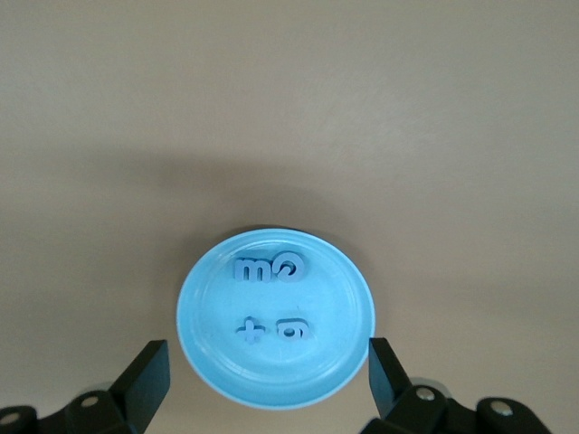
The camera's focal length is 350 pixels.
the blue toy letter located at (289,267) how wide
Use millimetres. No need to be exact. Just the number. 33
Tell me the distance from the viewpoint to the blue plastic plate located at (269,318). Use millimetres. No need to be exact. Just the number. 364
